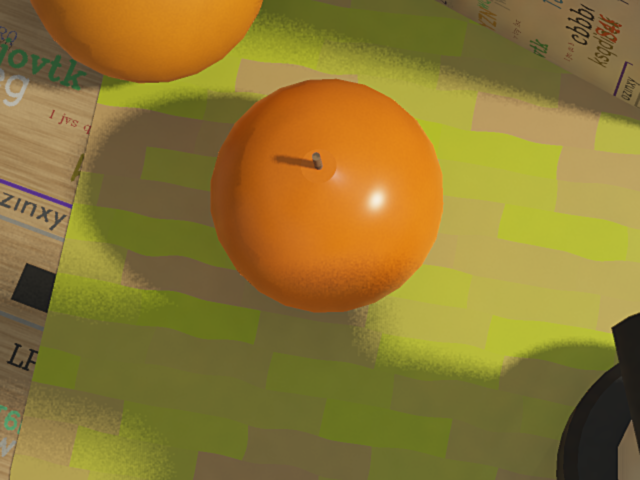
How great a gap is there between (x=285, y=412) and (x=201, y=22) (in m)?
0.131

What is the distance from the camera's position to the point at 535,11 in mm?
477

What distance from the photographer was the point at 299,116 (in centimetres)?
44.4

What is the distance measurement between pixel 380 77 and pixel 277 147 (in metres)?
0.086

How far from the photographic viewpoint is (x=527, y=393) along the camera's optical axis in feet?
1.591

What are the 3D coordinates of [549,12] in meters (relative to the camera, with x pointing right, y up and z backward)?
(0.074, 0.073, -0.471)

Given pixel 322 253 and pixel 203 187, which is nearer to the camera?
pixel 322 253

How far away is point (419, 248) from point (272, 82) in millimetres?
98

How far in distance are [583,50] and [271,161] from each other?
0.384 ft

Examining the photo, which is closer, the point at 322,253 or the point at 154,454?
the point at 322,253

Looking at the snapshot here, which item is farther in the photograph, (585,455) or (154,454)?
(154,454)

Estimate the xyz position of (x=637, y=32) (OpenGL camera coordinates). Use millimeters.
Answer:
(97, 63, -448)

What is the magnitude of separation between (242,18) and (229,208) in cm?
6.8

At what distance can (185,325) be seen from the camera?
1.638ft

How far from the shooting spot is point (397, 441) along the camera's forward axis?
48.5cm

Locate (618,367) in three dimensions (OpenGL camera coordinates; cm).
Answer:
(9.2, -3.9, -45.3)

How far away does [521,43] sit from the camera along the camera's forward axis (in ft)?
1.671

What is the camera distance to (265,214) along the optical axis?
44.0 cm

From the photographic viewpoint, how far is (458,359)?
489mm

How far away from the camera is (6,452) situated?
0.494m

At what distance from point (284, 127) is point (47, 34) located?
0.420 ft
